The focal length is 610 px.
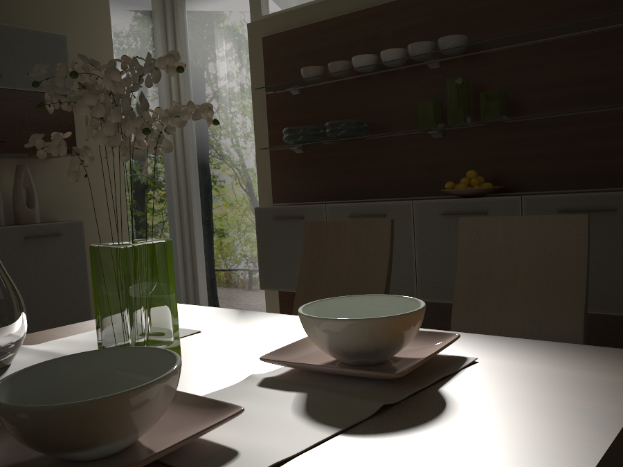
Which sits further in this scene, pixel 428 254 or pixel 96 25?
pixel 96 25

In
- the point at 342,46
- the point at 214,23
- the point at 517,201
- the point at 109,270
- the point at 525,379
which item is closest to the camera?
the point at 525,379

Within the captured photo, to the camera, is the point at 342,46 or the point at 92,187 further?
the point at 92,187

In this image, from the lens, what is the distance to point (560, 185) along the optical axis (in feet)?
10.6

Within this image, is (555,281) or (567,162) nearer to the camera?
(555,281)

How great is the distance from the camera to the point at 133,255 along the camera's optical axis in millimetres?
1102

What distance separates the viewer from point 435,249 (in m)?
3.35

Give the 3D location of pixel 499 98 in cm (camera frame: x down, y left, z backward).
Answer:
(-71, -99, -320)

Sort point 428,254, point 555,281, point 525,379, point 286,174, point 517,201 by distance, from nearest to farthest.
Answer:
point 525,379 → point 555,281 → point 517,201 → point 428,254 → point 286,174

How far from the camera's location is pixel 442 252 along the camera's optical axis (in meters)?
3.32

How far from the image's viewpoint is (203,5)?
199 inches

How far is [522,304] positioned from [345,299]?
63cm

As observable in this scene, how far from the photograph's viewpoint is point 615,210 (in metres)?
2.73

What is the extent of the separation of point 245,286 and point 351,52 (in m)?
2.08

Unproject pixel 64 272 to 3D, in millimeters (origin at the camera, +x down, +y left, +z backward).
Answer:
(260, 1620, -4073)

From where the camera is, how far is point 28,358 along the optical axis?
133 cm

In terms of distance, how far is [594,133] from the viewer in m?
3.10

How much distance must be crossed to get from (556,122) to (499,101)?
0.32m

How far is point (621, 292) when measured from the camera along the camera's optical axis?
2772 millimetres

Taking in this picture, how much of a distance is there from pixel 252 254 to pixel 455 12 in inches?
95.0

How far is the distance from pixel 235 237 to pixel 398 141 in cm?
180

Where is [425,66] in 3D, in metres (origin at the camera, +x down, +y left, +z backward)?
(-1.00, -0.68, -3.67)

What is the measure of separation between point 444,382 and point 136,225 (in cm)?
437
